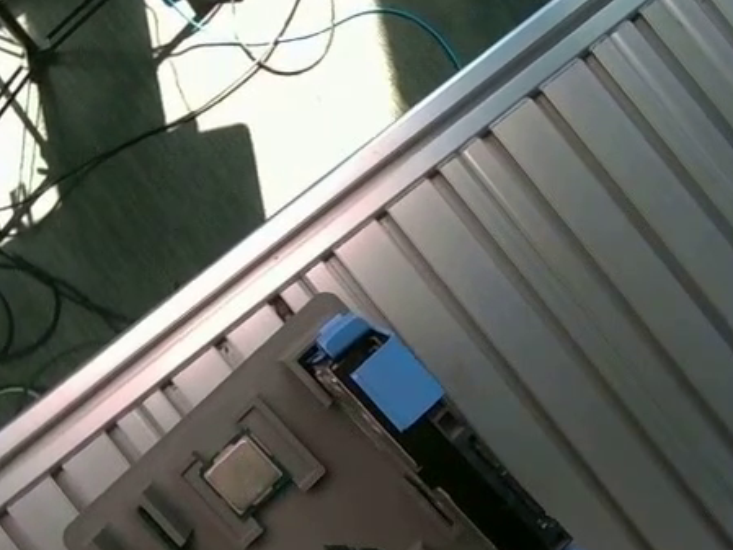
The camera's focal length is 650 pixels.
(1) Which is closer to the camera if you compare the square chip @ (247, 479) and the surface at (609, 149)?
Solution: the square chip @ (247, 479)
(2) Find the distance between the disk @ (466, 457) and the camera.
Solution: 0.219 m
(3) Depth to the flat grey holder plate @ (343, 524), please.
Solution: 0.352 m
(4) How much is the distance from the flat grey holder plate @ (343, 524) to the surface at (469, 35)?
Solution: 1.146 m
(5) Where along the depth axis is the surface at (361, 299), counting from the camera?
Solution: 0.380 m
(6) What is the distance between the camera and the surface at (526, 211)?
Solution: 0.397 m
